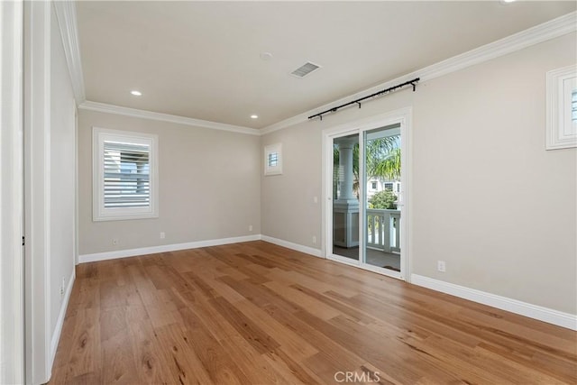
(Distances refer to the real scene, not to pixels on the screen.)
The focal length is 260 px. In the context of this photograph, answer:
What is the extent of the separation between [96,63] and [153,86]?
727 millimetres

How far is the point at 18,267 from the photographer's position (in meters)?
1.07

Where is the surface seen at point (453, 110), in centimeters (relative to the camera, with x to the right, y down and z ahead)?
(190, -94, 304)

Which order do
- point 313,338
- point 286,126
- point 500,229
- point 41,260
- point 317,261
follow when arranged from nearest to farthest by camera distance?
point 41,260 < point 313,338 < point 500,229 < point 317,261 < point 286,126

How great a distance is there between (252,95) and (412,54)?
7.42 feet

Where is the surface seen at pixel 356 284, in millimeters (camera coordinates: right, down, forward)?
(882, 1191, 3418)

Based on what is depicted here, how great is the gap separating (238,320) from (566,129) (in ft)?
11.1

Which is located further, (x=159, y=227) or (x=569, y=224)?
(x=159, y=227)

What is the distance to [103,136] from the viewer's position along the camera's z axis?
15.0ft

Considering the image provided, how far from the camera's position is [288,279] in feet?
11.8

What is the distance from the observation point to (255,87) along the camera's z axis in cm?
378

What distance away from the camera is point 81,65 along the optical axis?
10.2 ft

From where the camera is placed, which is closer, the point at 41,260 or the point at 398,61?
the point at 41,260

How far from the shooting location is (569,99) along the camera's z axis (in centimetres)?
230

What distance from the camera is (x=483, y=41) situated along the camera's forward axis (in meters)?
2.65

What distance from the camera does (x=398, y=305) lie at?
2781mm

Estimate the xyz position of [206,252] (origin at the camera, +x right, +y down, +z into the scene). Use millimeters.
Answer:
(-1608, 1172, 5199)

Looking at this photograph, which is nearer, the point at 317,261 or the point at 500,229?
the point at 500,229

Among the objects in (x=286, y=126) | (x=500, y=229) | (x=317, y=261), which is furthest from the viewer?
(x=286, y=126)

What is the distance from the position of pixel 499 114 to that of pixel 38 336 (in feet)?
13.8

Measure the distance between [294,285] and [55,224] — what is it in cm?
251

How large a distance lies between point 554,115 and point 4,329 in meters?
3.89

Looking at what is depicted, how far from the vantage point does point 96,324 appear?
2.42 metres
